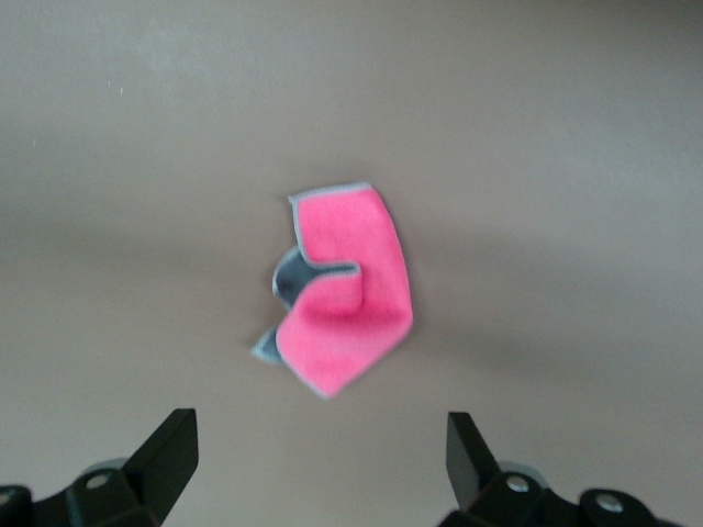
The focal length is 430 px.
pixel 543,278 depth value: 16.6 inches
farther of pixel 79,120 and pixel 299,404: pixel 299,404
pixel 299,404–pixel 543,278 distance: 11.4 inches
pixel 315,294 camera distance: 16.0 inches
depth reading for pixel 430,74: 14.7 inches
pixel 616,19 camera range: 14.1 inches
